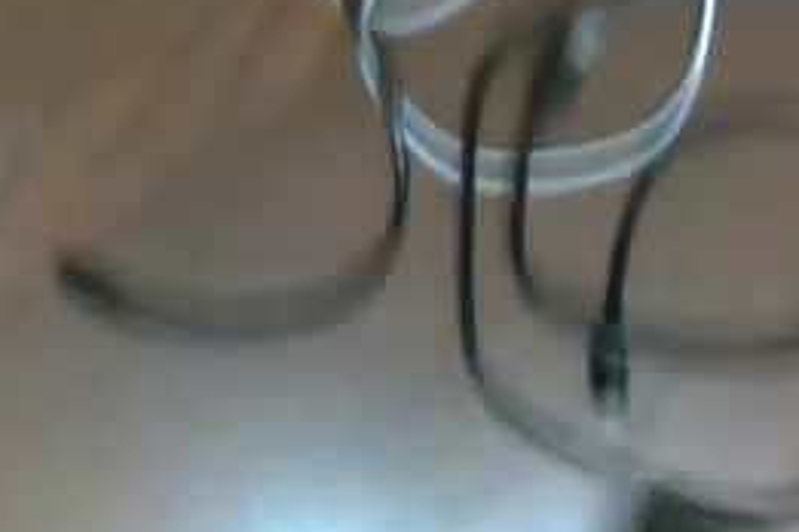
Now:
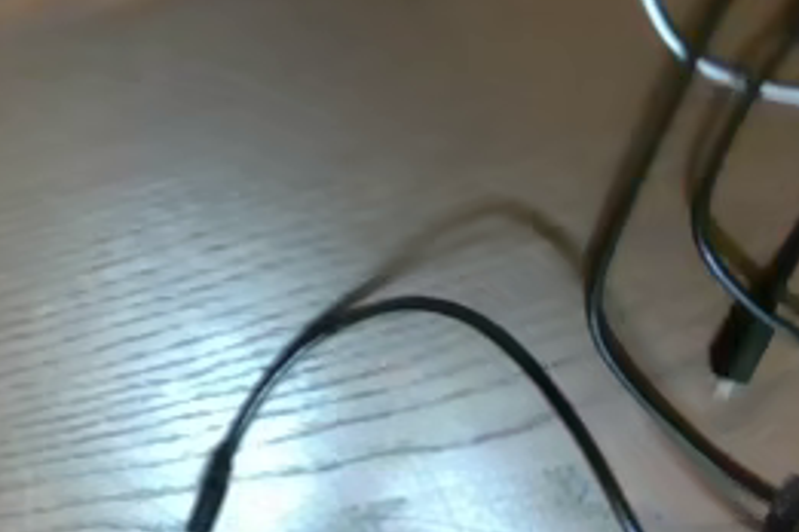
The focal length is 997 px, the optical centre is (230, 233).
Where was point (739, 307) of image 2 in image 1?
[593, 353]
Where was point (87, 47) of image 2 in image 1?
[32, 292]
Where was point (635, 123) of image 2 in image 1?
[449, 231]
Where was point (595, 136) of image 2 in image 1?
[423, 249]
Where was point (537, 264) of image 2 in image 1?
[418, 362]
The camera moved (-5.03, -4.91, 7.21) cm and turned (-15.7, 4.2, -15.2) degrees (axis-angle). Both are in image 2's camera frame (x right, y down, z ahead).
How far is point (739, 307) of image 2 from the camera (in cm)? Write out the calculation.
In image 1: (593, 353)
Lens distortion: small
With the camera's turn undone = (593, 353) rotated by (15.7, -4.2, 15.2) degrees = (503, 161)
Disparity in x = 503 - 739 = -236 px
Pixels from centre = 503 - 230 = 273 px
Depth = (focal length × move right - pixels from centre × move ahead) / disparity = (997 × (-5.03) - 273 × 7.21) / (-236) = (-5014.91 - 1968.33) / (-236) = -6983.24 / (-236) = 29.6 cm
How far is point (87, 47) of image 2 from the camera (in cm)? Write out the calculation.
In image 1: (32, 292)
Lens distortion: small
With the camera's turn undone = (32, 292) rotated by (15.7, -4.2, 15.2) degrees = (-24, -50)
Disparity in x = -24 - 87 = -111 px
Pixels from centre = -24 - 230 = -254 px
Depth = (focal length × move right - pixels from centre × move ahead) / disparity = (997 × (-5.03) - (-254) × 7.21) / (-111) = (-5014.91 - (-1831.34)) / (-111) = -3183.57 / (-111) = 28.7 cm
